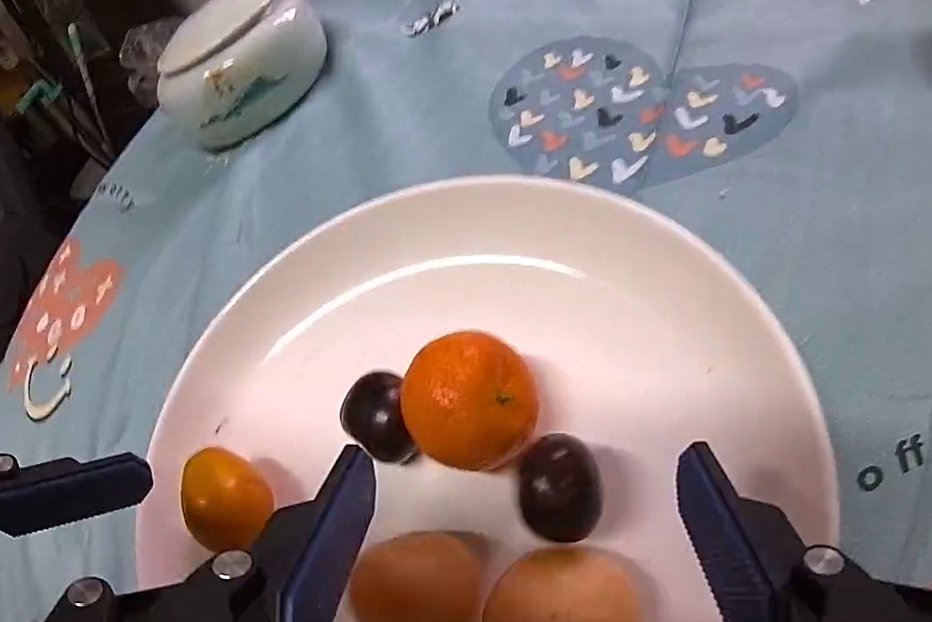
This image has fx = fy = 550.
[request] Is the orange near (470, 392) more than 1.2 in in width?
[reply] yes
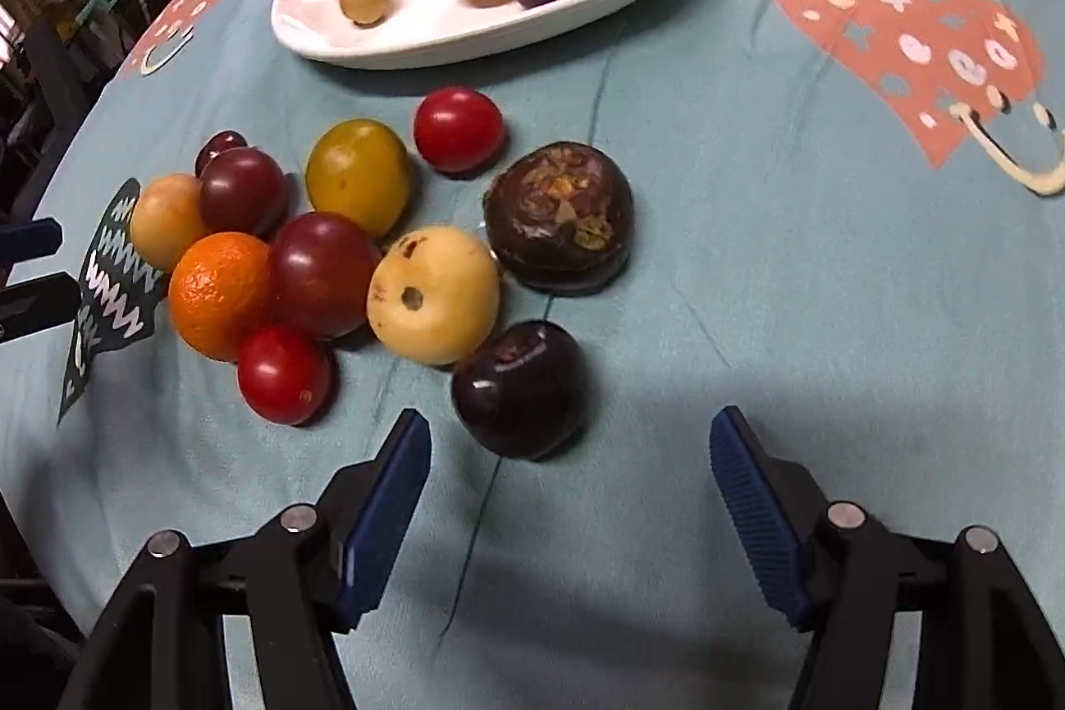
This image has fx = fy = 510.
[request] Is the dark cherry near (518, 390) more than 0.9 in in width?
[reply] yes
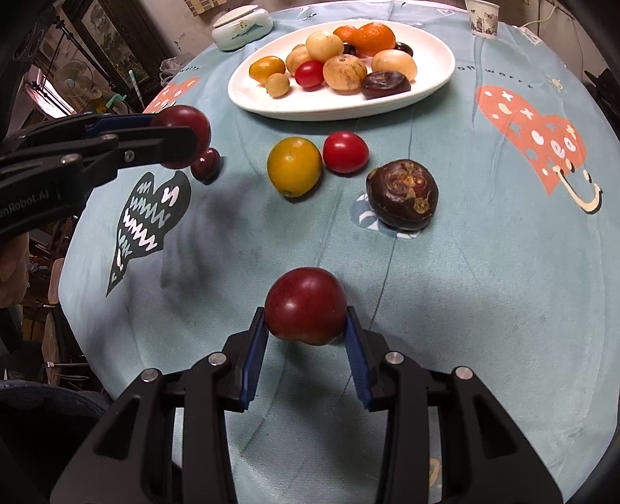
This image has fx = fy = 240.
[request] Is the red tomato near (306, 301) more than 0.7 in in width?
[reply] yes
